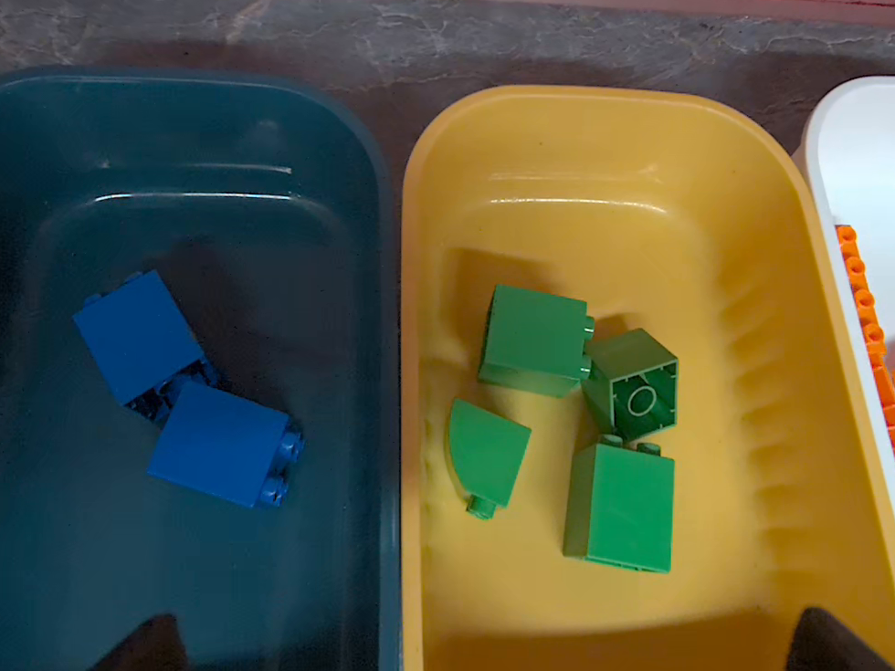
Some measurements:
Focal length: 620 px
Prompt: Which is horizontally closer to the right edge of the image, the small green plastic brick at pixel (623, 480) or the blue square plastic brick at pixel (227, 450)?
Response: the small green plastic brick

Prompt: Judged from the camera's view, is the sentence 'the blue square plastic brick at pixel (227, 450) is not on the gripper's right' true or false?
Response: true

